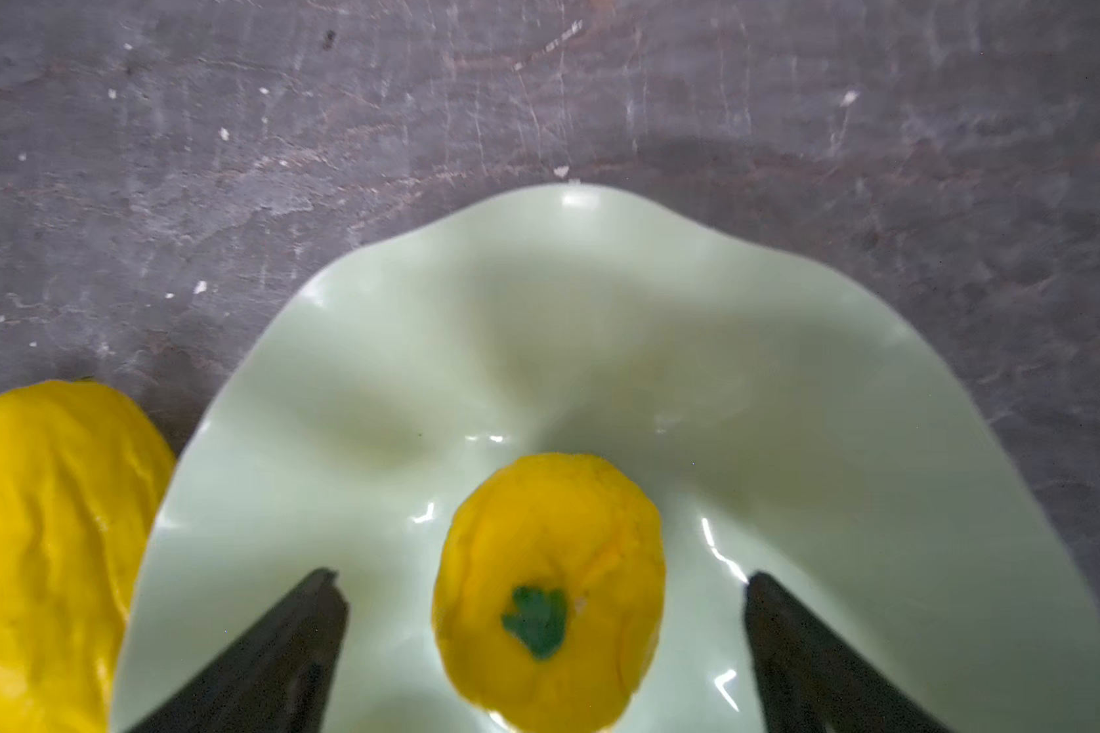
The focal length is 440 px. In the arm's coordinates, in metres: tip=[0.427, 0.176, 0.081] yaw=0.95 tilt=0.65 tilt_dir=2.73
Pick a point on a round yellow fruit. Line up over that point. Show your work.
Round yellow fruit: pixel (550, 589)
Where the gripper would land: (547, 584)
Error right in the picture ~ 0.000 m
Error up in the picture ~ -0.002 m
Picture right, in the arm's axes = (cos(yaw), sin(yaw)) = (cos(0.95), sin(0.95)) = (0.582, 0.813)
Picture up, in the arm's axes = (-sin(yaw), cos(yaw)) = (-0.813, 0.582)
Move = error right * picture right + error up * picture up = 0.000 * (0.582, 0.813) + (-0.002) * (-0.813, 0.582) = (0.002, -0.001) m
Target = tip + move = (0.427, 0.176) + (0.002, -0.001) = (0.429, 0.175) m
Distance to move = sqrt(0.002**2 + (-0.001)**2) = 0.002 m
Lined up to begin with (within 0.02 m)? 0.002 < 0.02, so yes
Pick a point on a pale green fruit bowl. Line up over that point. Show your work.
Pale green fruit bowl: pixel (563, 321)
Where the gripper would land: (547, 584)
Error right in the picture ~ 0.001 m
Error up in the picture ~ 0.059 m
Picture right, in the arm's axes = (cos(yaw), sin(yaw)) = (cos(0.95), sin(0.95)) = (0.582, 0.813)
Picture up, in the arm's axes = (-sin(yaw), cos(yaw)) = (-0.813, 0.582)
Move = error right * picture right + error up * picture up = 0.001 * (0.582, 0.813) + 0.059 * (-0.813, 0.582) = (-0.047, 0.035) m
Target = tip + move = (0.427, 0.176) + (-0.047, 0.035) = (0.380, 0.211) m
Distance to move = sqrt((-0.047)**2 + 0.035**2) = 0.059 m
Lined up to begin with (within 0.02 m)? 0.059 >= 0.02, so no
